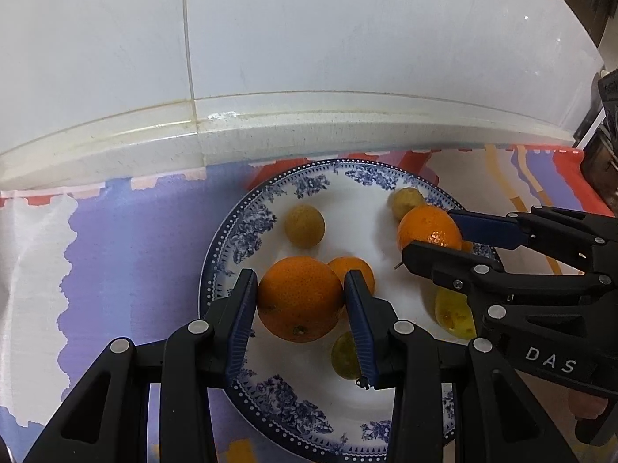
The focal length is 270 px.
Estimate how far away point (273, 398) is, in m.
0.112
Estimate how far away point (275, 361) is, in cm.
12.8
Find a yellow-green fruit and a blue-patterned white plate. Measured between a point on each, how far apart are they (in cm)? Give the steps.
Yellow-green fruit: pixel (304, 225), depth ≈ 16.7 cm
Blue-patterned white plate: pixel (290, 393), depth ≈ 11.7 cm
Gap across the image ≈ 8.5 cm
Depth gap = 16.7 - 11.7 = 5.0 cm
Total distance = √(gap across the image² + depth gap²) = √(8.5² + 5.0²) = 9.9 cm
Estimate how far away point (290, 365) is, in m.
0.128
